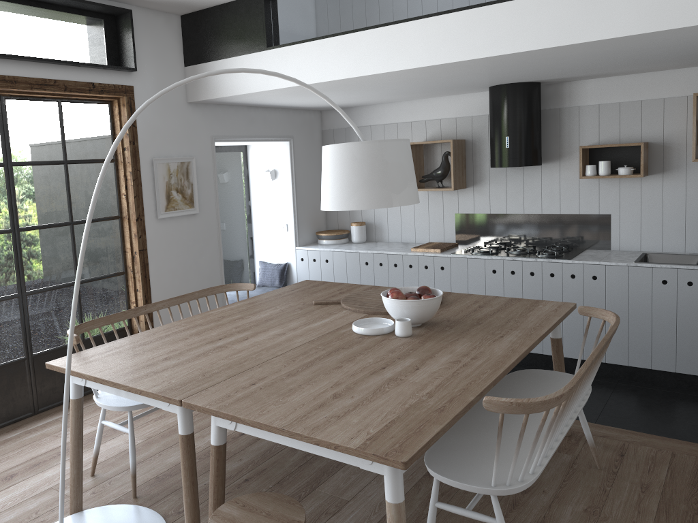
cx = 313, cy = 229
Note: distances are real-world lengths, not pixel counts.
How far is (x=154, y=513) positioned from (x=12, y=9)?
10.5 feet

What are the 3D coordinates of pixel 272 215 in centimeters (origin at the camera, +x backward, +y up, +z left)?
(-631, 14, 44)

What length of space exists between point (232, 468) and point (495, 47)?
2.75 m

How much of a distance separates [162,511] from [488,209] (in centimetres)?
384

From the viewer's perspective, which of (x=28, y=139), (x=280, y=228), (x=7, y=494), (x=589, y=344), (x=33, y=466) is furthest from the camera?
(x=280, y=228)

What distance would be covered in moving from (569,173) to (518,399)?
3.61 m

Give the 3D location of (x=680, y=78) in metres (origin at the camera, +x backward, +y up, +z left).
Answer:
(-4.53, 1.13, -2.75)

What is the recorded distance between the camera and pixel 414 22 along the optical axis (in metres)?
3.70

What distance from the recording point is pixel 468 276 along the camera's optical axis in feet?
16.7

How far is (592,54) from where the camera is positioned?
141 inches

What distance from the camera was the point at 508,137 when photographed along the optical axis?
16.1 ft

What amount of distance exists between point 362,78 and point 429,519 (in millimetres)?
2802

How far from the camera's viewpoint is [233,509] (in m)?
2.05

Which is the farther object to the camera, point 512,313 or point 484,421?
point 512,313

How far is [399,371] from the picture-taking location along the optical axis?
2426mm

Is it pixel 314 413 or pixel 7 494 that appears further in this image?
pixel 7 494

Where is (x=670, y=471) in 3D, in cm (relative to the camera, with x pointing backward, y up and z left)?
(-296, -119, -175)

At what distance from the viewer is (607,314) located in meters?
2.92

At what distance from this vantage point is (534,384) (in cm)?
297

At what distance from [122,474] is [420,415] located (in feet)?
6.49

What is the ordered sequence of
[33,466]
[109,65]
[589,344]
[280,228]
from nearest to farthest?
[33,466]
[109,65]
[589,344]
[280,228]

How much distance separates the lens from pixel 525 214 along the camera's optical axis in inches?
209

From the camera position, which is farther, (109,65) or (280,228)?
(280,228)
